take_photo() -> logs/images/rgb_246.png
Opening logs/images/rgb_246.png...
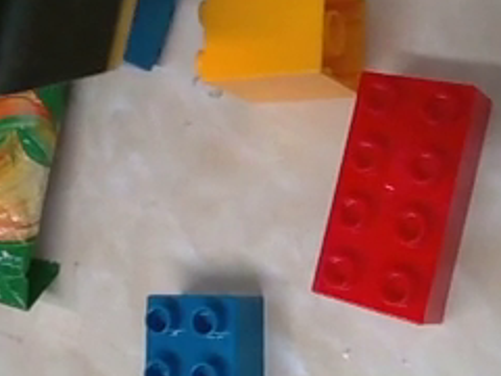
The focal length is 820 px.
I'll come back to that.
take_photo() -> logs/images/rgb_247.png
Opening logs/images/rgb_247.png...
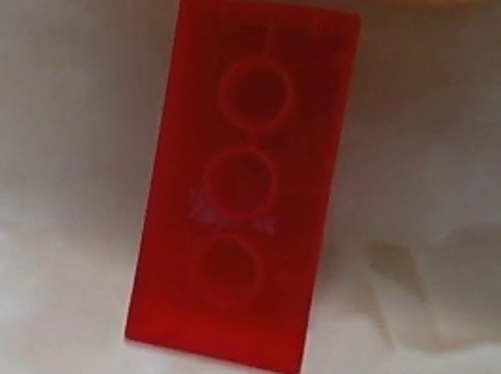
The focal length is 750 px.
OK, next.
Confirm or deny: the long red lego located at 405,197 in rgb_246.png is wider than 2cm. yes
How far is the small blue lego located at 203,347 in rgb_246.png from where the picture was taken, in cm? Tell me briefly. The small blue lego located at 203,347 in rgb_246.png lies at roughly 24.4cm from the camera.
